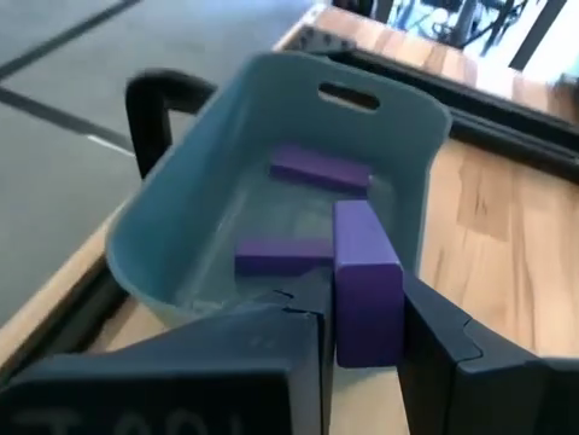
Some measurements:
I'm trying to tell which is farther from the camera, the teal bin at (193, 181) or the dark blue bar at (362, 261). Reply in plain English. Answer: That would be the teal bin.
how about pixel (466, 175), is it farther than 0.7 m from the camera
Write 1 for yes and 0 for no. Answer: 0
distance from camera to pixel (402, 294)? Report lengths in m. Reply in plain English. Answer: I'd estimate 0.081 m.
